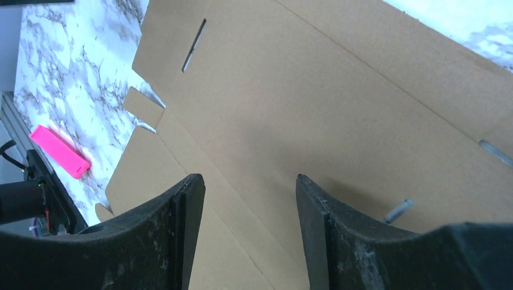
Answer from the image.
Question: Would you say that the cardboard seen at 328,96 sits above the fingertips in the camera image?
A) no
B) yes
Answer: B

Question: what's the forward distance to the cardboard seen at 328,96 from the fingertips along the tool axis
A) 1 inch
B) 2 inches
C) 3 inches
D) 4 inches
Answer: B

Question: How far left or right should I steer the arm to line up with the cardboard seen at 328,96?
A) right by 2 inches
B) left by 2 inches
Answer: A

